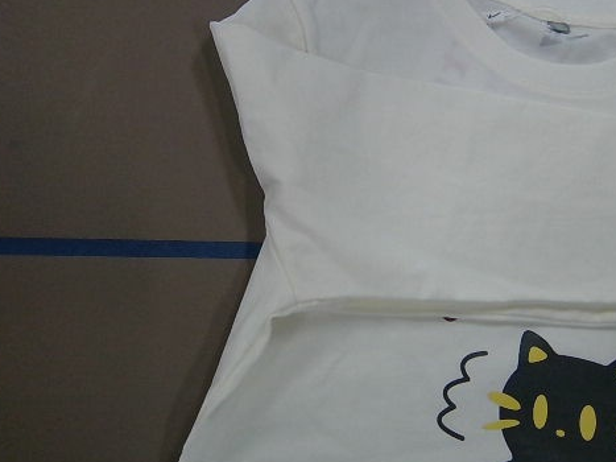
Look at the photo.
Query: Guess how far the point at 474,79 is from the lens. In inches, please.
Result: 16.3 in or so.
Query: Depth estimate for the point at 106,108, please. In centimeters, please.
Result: Approximately 36.7 cm.
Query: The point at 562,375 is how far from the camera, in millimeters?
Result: That's 368 mm.
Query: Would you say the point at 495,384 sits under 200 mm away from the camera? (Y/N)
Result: N.
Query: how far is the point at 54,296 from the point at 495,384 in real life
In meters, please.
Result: approx 0.254 m
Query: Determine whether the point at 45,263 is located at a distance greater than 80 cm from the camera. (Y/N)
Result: N.
